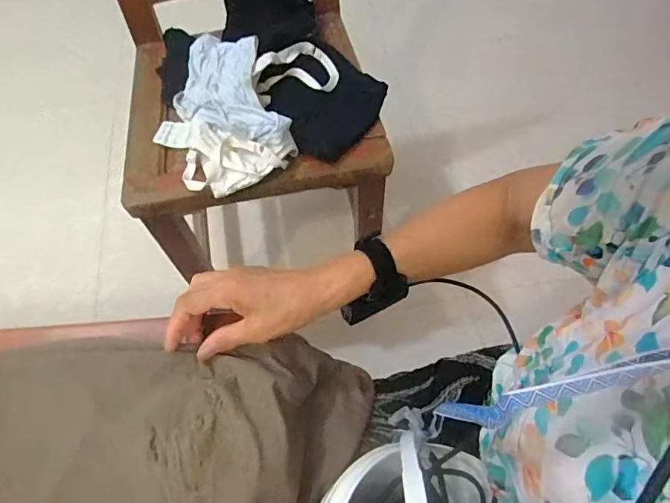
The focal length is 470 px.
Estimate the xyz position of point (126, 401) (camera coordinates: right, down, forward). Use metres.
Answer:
(-0.181, 0.130, 0.407)

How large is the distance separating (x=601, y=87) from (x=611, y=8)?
0.322m

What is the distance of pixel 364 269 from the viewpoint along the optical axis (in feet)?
1.343

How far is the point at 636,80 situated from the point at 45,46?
77.30 inches

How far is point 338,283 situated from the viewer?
0.402 m

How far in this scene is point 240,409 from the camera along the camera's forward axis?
400mm

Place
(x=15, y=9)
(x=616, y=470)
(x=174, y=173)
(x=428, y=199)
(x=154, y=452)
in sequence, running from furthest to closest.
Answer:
1. (x=15, y=9)
2. (x=428, y=199)
3. (x=174, y=173)
4. (x=154, y=452)
5. (x=616, y=470)

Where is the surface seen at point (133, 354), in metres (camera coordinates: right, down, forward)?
(-0.181, 0.092, 0.420)

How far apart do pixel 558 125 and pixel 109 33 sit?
1.262 m

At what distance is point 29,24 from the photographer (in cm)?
145.3

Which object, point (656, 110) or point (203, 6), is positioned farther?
point (656, 110)

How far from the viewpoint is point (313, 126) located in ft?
2.151

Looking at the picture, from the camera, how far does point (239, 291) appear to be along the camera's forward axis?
0.392 metres

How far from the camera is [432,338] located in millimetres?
942

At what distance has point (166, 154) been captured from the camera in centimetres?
67.4

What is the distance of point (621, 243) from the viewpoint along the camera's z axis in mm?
294

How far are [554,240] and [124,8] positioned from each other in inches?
29.48

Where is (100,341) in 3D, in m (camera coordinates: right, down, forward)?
(-0.215, 0.082, 0.429)

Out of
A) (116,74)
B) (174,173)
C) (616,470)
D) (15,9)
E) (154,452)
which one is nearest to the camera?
(616,470)

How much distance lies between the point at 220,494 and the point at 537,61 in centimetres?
168.3

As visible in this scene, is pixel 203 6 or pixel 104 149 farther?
pixel 104 149

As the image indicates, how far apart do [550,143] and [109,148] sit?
1.140 metres

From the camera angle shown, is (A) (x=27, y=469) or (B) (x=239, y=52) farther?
(B) (x=239, y=52)
